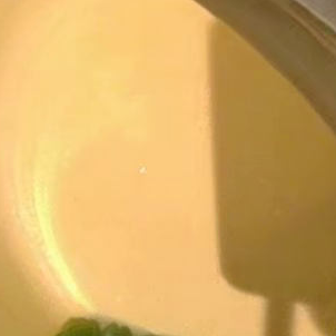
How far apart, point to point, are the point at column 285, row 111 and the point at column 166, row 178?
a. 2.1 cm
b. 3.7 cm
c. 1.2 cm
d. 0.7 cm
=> b
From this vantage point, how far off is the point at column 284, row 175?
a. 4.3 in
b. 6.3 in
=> b
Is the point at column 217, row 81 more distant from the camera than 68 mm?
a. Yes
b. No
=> a
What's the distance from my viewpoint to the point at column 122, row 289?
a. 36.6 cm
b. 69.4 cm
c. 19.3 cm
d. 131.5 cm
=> c
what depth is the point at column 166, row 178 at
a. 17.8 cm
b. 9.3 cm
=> a
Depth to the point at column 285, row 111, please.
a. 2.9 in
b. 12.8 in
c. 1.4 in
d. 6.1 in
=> d
